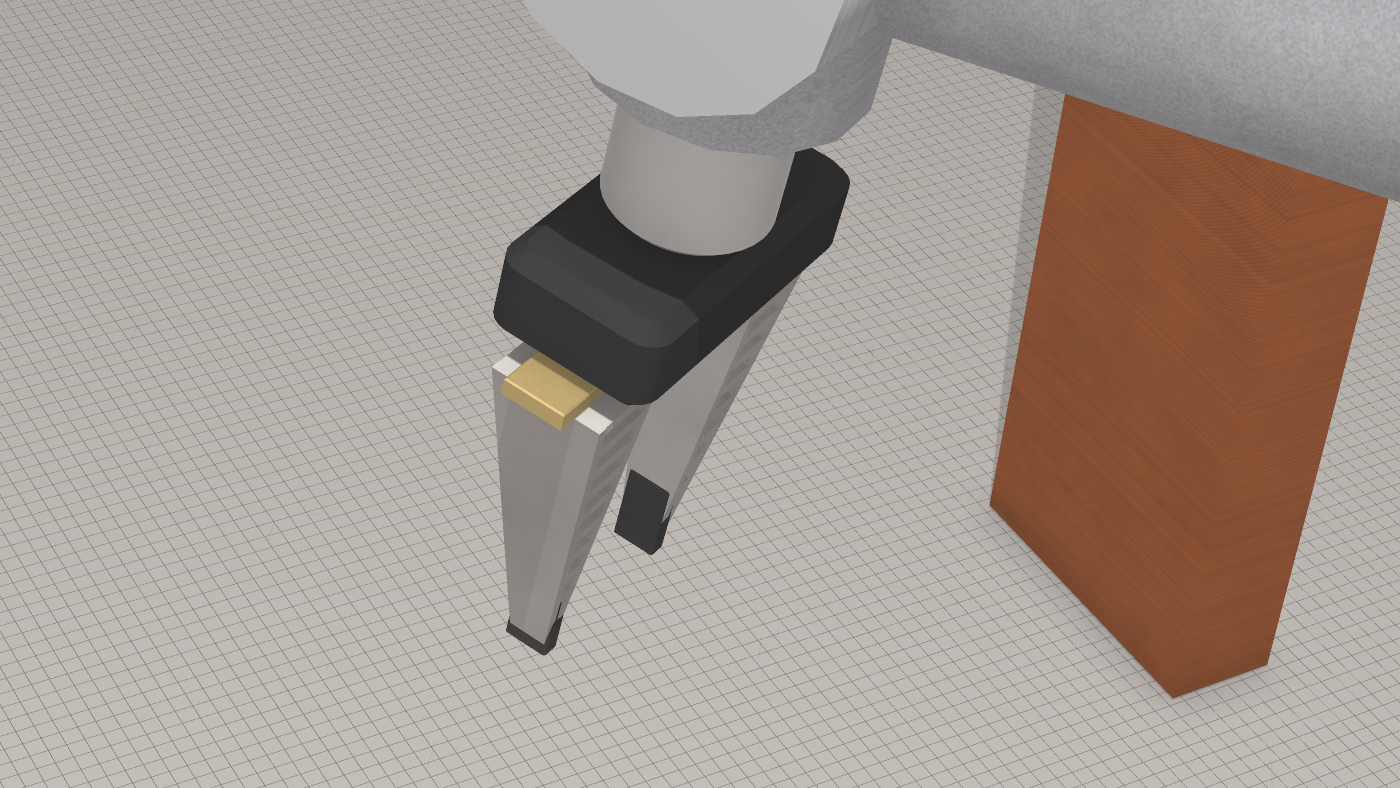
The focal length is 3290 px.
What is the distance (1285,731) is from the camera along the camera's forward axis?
2517 mm

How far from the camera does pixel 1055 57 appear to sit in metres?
0.74

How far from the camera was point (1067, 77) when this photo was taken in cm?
74.6

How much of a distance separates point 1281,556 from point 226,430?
2.815 ft

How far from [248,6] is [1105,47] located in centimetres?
256.0

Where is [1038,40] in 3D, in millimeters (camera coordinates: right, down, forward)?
(76, -80, 739)

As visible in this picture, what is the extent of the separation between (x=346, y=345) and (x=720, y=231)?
1967 mm

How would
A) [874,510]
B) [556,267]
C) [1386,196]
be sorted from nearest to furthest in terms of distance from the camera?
[1386,196], [556,267], [874,510]

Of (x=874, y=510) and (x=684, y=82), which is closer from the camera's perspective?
(x=684, y=82)

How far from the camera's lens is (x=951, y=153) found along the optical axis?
10.226 feet

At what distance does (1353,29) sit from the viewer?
693 millimetres

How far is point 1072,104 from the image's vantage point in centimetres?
244.8

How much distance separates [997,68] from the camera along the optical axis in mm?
763

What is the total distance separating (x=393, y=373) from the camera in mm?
2772

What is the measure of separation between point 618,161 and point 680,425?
0.417 ft

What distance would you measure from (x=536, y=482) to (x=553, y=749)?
5.103 feet

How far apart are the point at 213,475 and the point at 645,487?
5.602 ft

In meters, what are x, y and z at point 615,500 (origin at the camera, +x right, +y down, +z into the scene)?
(-0.069, 0.086, 2.665)

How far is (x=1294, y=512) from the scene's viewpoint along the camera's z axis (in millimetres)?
2467

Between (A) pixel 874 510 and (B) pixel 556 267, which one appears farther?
(A) pixel 874 510

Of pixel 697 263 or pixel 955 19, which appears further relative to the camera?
pixel 697 263

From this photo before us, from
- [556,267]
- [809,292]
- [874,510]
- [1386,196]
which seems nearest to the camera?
[1386,196]

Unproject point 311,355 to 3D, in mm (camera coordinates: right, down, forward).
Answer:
(-329, -33, 2782)
